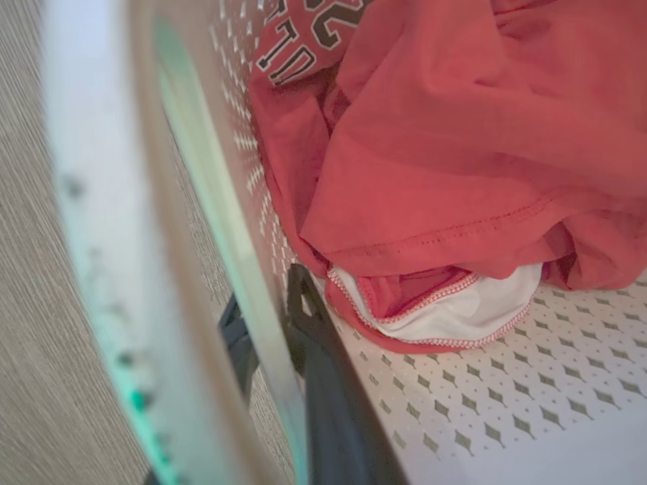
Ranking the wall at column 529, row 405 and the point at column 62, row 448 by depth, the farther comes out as the point at column 62, row 448.
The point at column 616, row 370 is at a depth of 0.166 metres.
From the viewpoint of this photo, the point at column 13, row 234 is 0.176 metres away.
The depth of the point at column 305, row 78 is 0.148 metres.
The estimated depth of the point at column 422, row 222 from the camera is 0.142 metres.
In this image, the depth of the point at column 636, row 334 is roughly 0.177 metres.
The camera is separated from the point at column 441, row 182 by 0.134 metres.
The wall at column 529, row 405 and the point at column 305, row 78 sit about 0.181 metres from each other.
